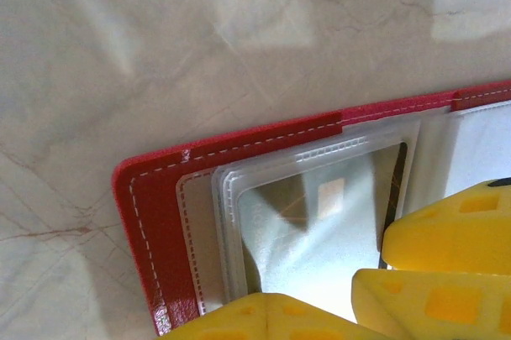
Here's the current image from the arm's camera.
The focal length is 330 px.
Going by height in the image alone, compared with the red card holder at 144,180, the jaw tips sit lower.
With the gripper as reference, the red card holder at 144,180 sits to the left.
